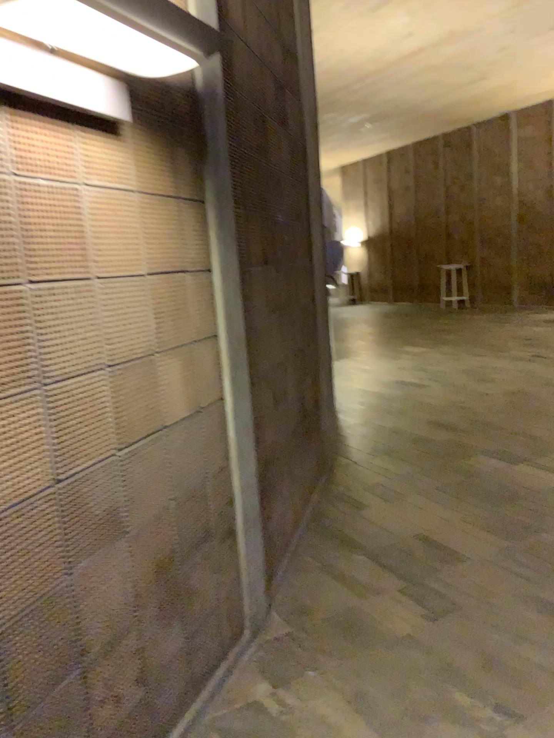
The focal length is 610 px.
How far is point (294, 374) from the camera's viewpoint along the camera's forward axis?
3.79 metres

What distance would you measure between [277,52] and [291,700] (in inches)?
131

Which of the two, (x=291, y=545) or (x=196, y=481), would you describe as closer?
(x=196, y=481)

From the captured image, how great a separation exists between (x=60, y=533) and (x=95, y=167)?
1.00 metres

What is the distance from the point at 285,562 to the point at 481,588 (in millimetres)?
963

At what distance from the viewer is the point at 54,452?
1.55 meters

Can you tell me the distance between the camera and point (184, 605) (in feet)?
7.14

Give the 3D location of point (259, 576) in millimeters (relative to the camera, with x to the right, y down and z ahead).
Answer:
(-74, 992, 2816)

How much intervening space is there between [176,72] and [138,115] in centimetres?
28

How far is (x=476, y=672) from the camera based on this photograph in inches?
89.4

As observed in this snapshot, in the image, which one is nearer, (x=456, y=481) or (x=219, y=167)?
(x=219, y=167)

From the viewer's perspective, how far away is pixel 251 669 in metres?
2.37

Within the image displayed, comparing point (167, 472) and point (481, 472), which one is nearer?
point (167, 472)

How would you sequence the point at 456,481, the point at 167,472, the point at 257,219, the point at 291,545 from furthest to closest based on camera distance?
1. the point at 456,481
2. the point at 291,545
3. the point at 257,219
4. the point at 167,472

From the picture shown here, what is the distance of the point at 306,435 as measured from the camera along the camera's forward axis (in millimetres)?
4184

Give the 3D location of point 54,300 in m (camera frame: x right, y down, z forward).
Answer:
(-0.56, -0.16, 1.56)

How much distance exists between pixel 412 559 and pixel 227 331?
156 centimetres

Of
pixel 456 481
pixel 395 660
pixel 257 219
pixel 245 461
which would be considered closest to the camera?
pixel 395 660

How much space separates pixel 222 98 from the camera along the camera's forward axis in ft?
8.17

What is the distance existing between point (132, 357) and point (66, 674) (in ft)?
2.89

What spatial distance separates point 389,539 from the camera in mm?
3359

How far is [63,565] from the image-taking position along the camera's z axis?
5.20 feet

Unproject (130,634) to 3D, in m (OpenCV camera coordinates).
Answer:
(-0.44, 0.83, 1.86)
